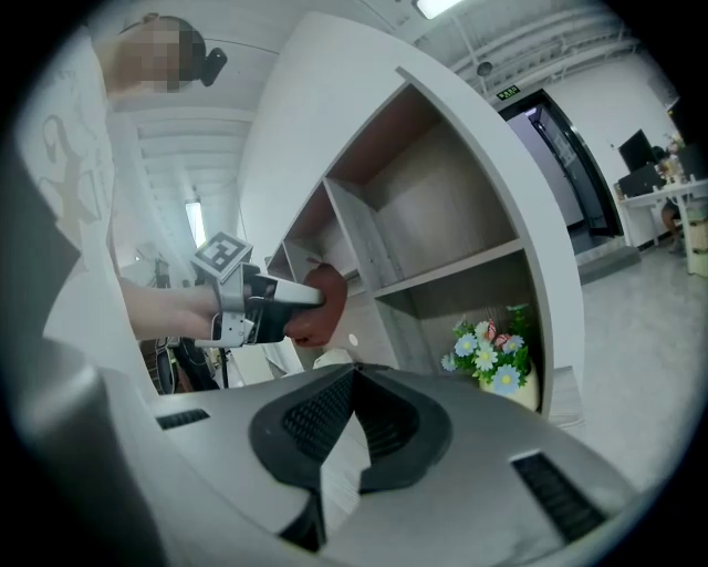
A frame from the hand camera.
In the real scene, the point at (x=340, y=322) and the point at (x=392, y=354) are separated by 0.37 metres, point to point.
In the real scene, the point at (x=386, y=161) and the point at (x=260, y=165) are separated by 1.18 metres, point to point.
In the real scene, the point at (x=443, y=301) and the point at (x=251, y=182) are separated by 1.71 metres, point to point.
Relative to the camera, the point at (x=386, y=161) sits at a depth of 0.34 metres.
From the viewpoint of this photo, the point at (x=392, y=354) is 0.31 metres away.
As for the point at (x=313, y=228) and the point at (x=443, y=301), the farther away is the point at (x=313, y=228).
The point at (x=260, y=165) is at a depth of 1.01 metres.
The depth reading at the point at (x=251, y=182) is 1.24 metres.
